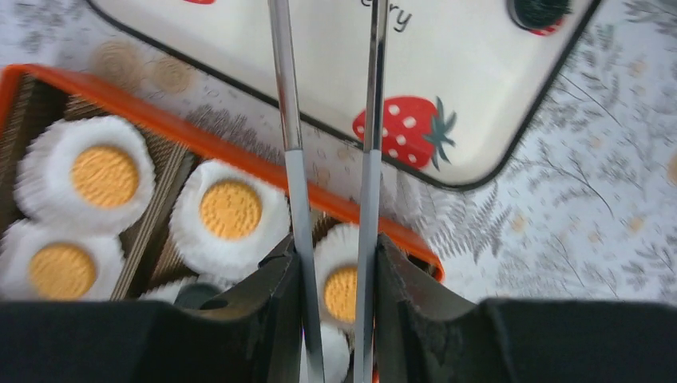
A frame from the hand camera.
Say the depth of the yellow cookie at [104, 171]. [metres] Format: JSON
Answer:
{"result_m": 0.265}
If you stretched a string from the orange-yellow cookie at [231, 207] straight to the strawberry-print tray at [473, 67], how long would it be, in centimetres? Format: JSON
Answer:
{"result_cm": 22.4}
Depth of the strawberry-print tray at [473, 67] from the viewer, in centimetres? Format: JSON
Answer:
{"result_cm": 27.6}
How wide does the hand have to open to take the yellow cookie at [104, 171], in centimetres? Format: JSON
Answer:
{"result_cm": 4.9}
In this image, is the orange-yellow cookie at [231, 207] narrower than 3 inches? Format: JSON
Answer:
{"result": true}
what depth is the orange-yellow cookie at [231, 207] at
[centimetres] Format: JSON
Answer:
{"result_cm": 27.5}
